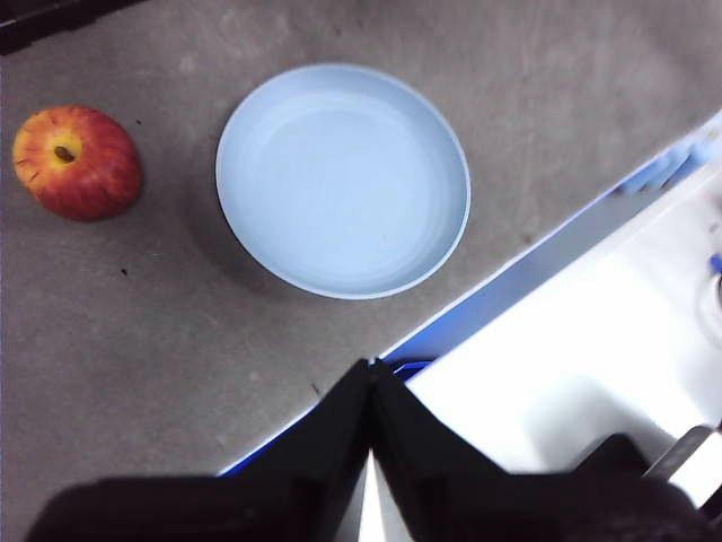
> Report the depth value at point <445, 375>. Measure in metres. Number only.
0.455
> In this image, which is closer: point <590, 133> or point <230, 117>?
point <230, 117>
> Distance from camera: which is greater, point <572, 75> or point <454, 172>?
point <572, 75>
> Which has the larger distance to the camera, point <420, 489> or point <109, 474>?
point <109, 474>
